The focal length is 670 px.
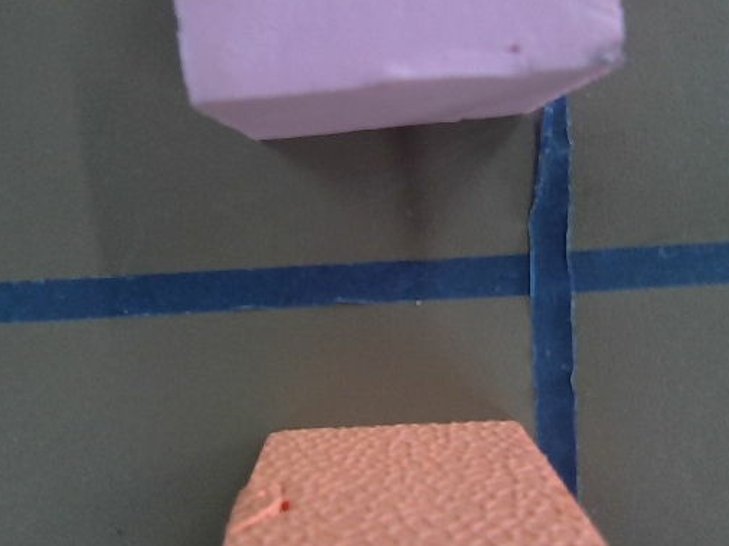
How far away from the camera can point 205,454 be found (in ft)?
0.527

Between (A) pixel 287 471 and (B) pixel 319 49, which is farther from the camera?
(A) pixel 287 471

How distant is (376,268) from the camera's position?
0.157 m

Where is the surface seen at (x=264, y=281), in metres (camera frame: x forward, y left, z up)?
(0.157, 0.023, -0.002)

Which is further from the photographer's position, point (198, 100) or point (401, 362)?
point (401, 362)

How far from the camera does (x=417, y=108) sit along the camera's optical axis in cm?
12.4

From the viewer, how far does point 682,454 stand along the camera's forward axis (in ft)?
0.530

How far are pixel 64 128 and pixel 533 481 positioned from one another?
12.7 centimetres

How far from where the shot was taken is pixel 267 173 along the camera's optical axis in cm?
15.4

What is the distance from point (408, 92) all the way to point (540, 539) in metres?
0.073

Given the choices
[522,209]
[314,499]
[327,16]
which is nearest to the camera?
[327,16]

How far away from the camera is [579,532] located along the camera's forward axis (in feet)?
0.347

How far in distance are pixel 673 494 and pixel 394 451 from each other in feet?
0.237

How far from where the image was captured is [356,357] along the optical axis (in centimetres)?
15.9

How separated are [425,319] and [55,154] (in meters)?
0.094

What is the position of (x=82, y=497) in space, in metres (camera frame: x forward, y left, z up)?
(0.161, 0.068, -0.054)

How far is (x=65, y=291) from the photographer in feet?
0.513

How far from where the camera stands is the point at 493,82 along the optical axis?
102 mm

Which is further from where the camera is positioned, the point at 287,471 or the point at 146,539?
the point at 146,539

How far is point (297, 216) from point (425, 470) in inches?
2.49

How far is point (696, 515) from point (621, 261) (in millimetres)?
65

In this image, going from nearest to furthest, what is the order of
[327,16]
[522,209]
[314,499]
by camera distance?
[327,16] < [314,499] < [522,209]

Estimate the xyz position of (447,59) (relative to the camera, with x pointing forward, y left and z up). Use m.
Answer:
(0.095, -0.012, 0.030)
